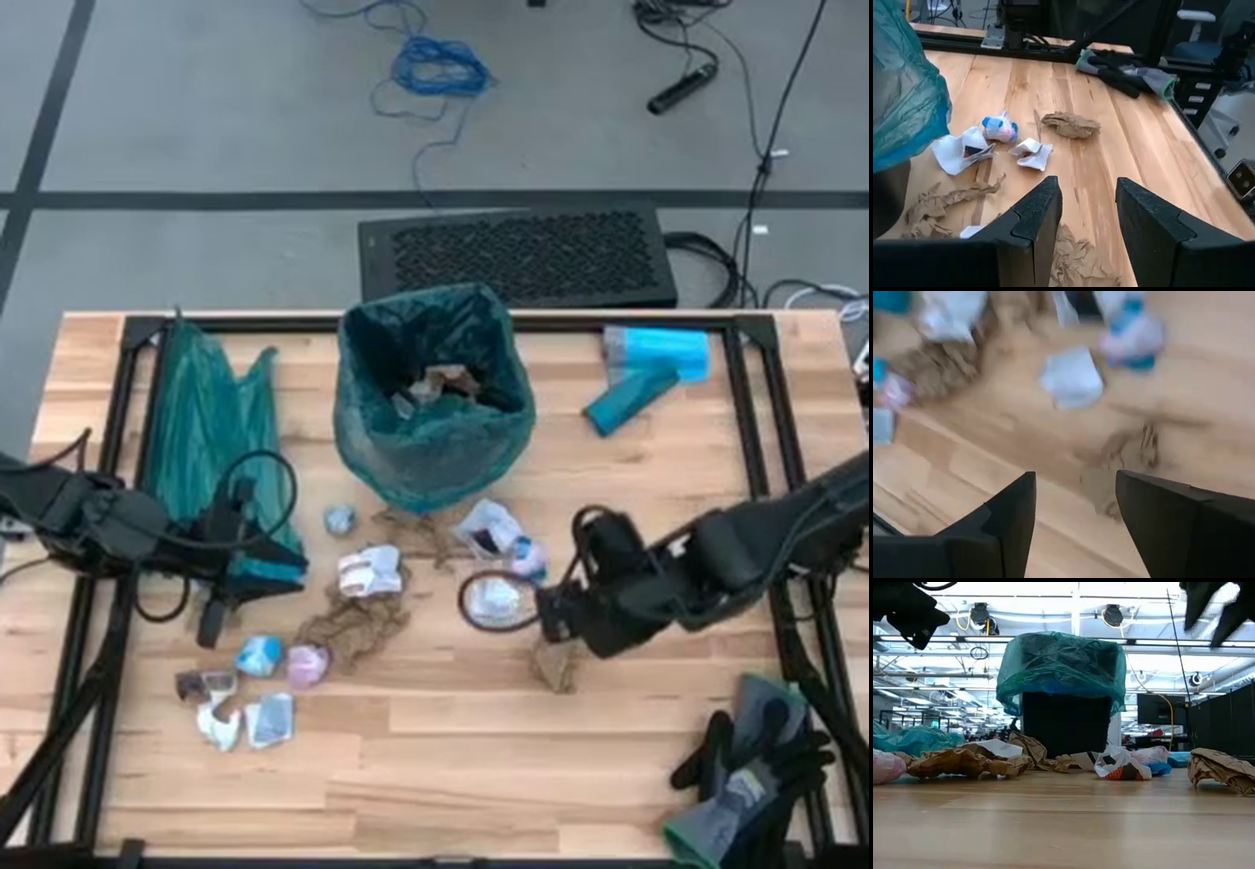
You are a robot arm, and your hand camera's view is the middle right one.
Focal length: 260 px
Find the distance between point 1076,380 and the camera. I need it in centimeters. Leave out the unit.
24.9
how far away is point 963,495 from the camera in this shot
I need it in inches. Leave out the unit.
13.4
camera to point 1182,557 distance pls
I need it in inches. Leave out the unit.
2.5
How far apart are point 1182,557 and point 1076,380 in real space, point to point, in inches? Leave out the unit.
8.0
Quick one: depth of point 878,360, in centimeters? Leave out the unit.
35.2
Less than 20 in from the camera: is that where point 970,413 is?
yes
